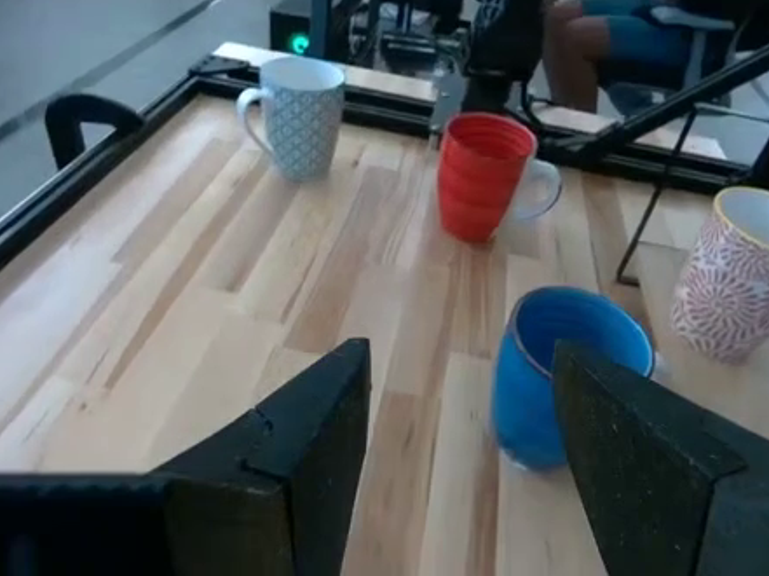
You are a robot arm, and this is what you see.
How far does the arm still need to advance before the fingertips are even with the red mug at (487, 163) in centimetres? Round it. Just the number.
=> 40
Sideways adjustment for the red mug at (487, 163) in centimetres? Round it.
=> 5 right
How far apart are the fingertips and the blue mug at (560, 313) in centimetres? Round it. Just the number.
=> 28
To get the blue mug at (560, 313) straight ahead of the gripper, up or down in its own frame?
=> down
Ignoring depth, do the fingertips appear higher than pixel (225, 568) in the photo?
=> yes
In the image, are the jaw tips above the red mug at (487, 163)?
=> no
